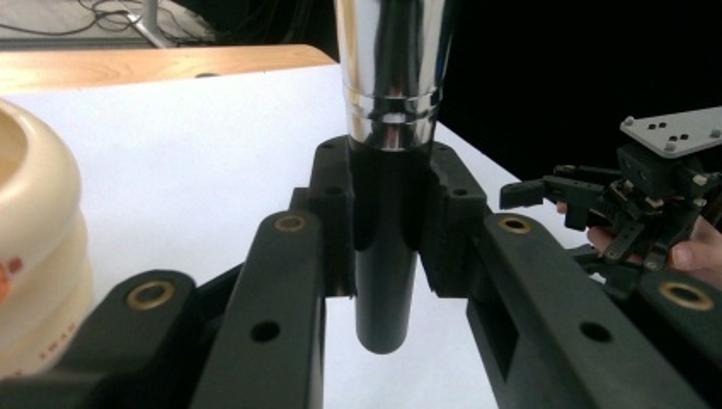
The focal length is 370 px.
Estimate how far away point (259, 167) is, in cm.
32.4
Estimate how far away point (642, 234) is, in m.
0.271
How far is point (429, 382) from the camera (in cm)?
23.7
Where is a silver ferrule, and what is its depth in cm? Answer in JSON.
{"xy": [394, 31], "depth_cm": 7.0}
